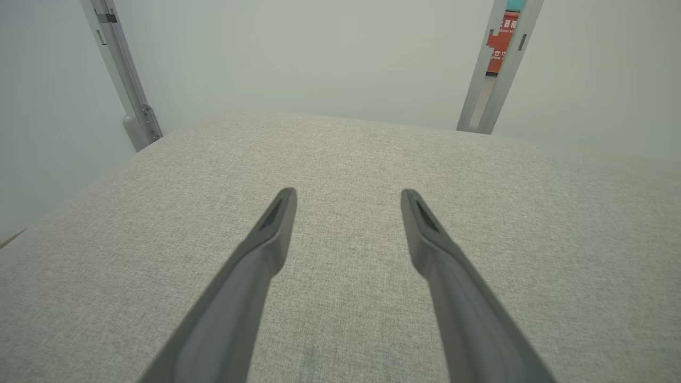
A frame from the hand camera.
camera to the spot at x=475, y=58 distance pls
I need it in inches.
24.5 inches
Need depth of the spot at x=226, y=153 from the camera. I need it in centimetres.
33.8 centimetres
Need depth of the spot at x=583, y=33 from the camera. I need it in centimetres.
55.5 centimetres
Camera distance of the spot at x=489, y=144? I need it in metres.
0.393 metres
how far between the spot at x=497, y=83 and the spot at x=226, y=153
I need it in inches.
26.3 inches
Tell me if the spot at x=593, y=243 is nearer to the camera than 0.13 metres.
No
